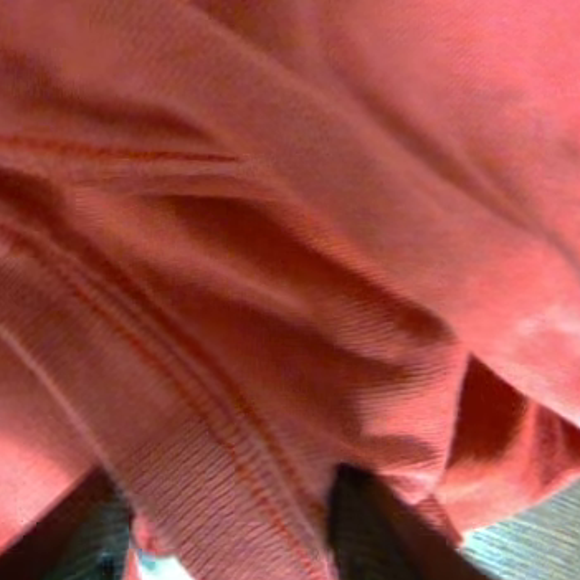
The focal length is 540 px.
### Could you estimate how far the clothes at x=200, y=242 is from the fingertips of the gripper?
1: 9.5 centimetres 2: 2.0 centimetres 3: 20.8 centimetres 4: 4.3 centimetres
4

